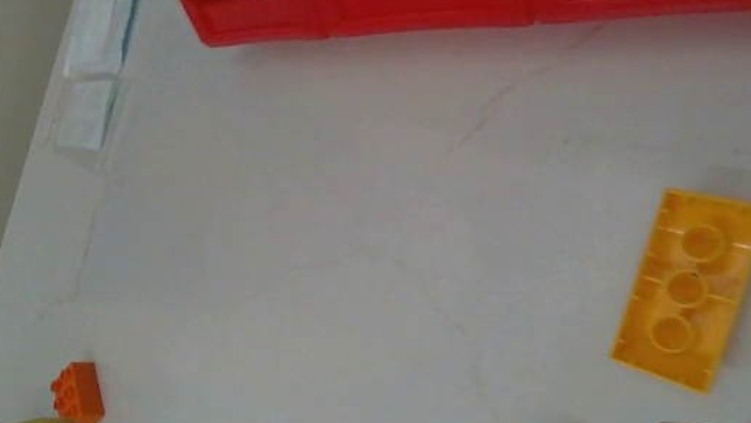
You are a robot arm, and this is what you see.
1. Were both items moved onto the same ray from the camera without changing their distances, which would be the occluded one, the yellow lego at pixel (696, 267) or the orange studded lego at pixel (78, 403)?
The orange studded lego
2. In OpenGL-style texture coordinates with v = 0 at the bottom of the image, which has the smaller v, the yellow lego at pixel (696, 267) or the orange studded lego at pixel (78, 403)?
The orange studded lego
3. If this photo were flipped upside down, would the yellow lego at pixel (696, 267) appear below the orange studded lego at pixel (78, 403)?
Yes
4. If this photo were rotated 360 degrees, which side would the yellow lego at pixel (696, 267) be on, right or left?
Right
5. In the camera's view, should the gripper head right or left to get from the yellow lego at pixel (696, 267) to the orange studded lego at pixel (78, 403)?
Left
